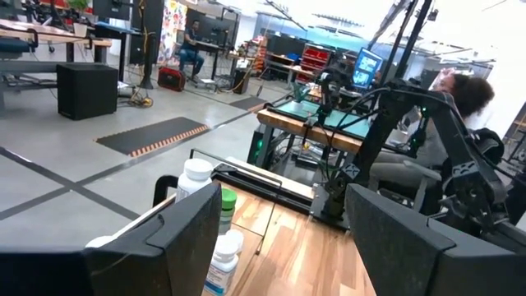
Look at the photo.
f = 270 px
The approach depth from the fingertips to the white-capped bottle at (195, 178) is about 349 mm.
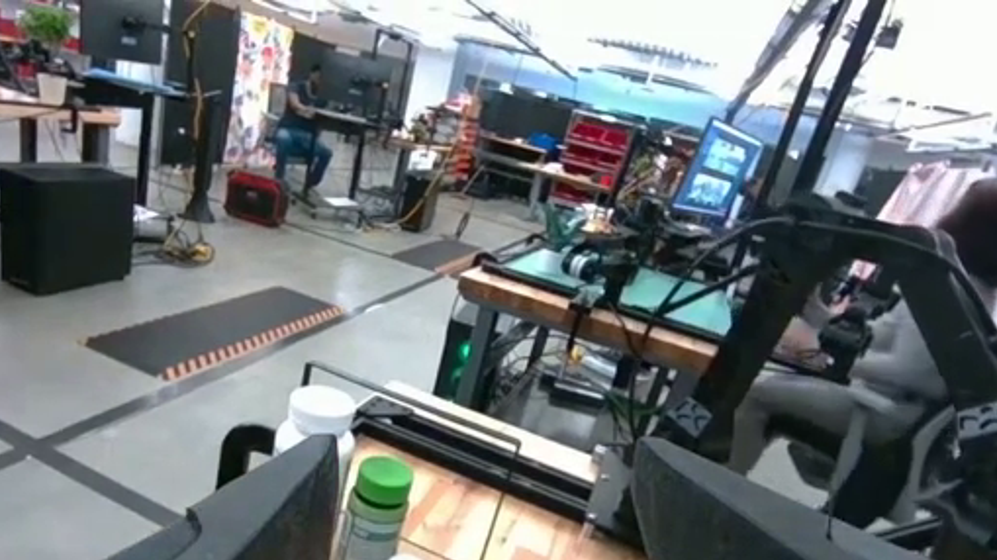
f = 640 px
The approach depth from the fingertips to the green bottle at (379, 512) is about 324 mm.
